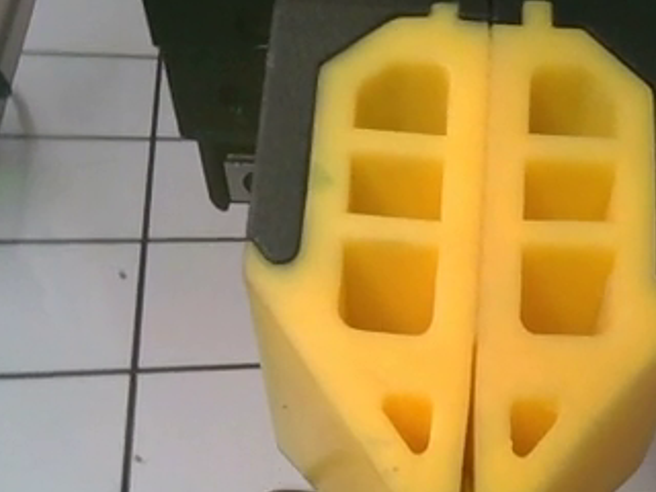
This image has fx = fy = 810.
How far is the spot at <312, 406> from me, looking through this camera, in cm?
8.8
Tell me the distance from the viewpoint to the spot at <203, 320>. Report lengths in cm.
47.1
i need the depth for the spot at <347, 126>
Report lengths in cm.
9.5
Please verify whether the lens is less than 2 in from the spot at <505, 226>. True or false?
False.
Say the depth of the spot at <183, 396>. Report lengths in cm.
43.3
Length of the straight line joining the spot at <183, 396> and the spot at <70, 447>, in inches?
2.3
